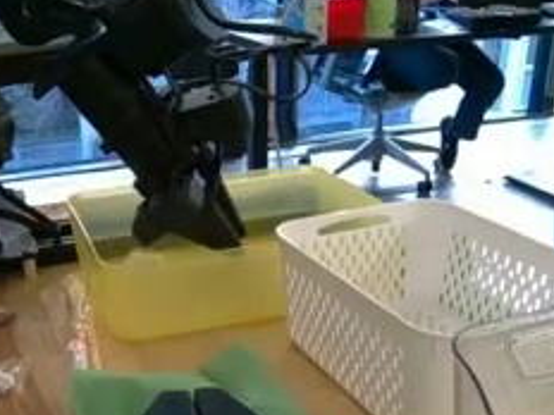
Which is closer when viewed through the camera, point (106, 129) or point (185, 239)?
point (106, 129)

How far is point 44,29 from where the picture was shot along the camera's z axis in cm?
58.6

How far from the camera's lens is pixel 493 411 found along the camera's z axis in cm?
44.6

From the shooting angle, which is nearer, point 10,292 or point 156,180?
point 156,180

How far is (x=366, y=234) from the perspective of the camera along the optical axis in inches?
23.61

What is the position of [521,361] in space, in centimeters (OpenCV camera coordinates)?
(12.7, 8.3, 43.7)

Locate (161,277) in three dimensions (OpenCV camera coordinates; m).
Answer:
(-0.085, 0.051, 0.562)

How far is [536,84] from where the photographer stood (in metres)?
4.205

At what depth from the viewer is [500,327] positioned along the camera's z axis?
1.364 feet

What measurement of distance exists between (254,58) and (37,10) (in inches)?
6.72

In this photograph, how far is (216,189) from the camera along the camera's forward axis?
612mm

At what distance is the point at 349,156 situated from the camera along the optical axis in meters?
3.721

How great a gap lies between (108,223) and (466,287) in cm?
31.3

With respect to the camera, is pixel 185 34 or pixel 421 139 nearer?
pixel 185 34

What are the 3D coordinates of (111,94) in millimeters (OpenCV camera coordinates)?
(-126, -86, 584)

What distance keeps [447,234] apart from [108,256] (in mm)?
294

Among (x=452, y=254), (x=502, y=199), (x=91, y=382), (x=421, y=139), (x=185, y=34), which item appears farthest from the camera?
(x=421, y=139)

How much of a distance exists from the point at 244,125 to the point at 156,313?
0.162 m

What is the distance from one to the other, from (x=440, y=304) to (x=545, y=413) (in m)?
0.162

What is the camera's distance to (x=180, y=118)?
603 millimetres

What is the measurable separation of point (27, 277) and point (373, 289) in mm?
300

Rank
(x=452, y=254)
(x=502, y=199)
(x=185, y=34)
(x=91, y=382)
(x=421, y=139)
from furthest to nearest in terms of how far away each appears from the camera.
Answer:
1. (x=421, y=139)
2. (x=502, y=199)
3. (x=452, y=254)
4. (x=185, y=34)
5. (x=91, y=382)

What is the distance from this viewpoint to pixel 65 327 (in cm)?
58.5
